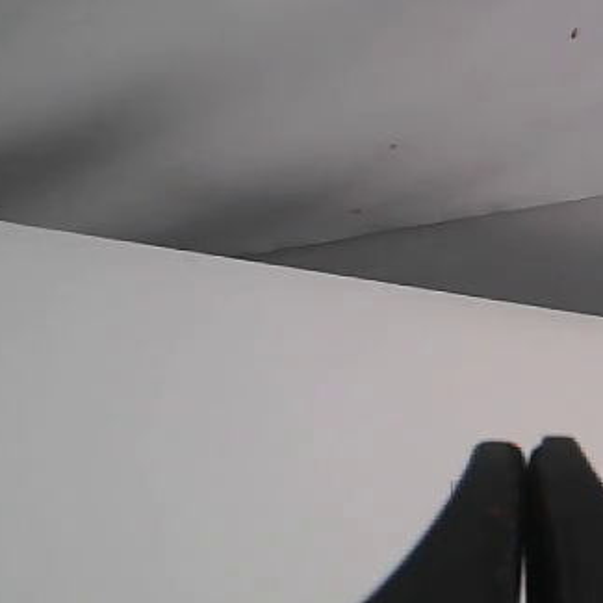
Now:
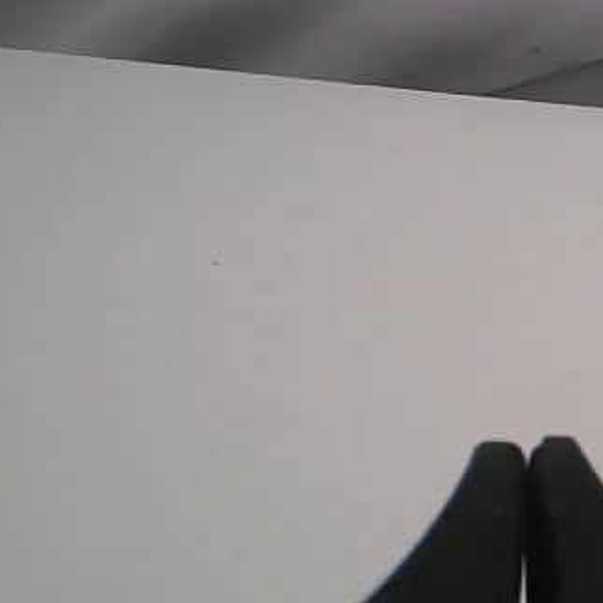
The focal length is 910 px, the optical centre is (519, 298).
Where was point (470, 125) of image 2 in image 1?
[274, 312]
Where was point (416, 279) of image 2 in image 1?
[185, 534]
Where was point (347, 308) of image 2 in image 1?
[101, 579]
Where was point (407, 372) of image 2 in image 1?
out of view
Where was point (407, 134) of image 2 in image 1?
[203, 323]
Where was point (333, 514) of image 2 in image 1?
out of view
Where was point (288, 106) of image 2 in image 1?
[72, 280]
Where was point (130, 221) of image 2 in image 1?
out of view
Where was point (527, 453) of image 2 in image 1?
on the gripper
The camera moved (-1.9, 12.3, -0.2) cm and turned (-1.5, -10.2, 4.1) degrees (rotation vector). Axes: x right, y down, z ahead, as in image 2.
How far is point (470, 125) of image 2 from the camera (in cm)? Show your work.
In image 1: (274, 312)
Lens distortion: small
Corrected for the turn = (274, 312) rotated by (1.5, 10.2, -4.1) degrees = (442, 299)
Parallax in y = 299 − 125 = 174 px
Pixels from centre = 299 − 298 = 1 px
Depth = (focal length × move down − pixels from centre × move ahead) / parallax = (910 × 12.3 − 1 × (-0.2)) / 174 = (11193 − (-0.2)) / 174 = 11193.2 / 174 = 64.3 cm
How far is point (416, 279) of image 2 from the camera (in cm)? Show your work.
In image 1: (185, 534)
Lens distortion: small
Corrected for the turn = (185, 534) rotated by (1.5, 10.2, -4.1) degrees = (376, 515)
Parallax in y = 515 − 279 = 236 px
Pixels from centre = 515 − 298 = 217 px
Depth = (focal length × move down − pixels from centre × move ahead) / parallax = (910 × 12.3 − 217 × (-0.2)) / 236 = (11193 − (-43.4)) / 236 = 11236.4 / 236 = 47.6 cm
